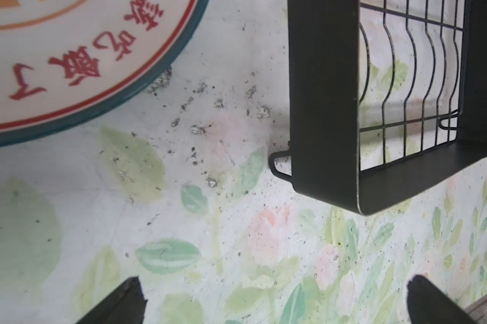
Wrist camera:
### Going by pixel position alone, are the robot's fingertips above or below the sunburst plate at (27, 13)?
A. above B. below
B. below

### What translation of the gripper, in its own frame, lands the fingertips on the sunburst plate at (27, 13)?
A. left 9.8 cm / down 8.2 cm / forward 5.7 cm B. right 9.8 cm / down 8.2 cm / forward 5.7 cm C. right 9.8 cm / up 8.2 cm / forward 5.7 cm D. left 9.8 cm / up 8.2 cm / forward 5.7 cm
D. left 9.8 cm / up 8.2 cm / forward 5.7 cm

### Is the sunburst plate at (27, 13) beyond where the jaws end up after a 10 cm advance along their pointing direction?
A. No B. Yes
A. No

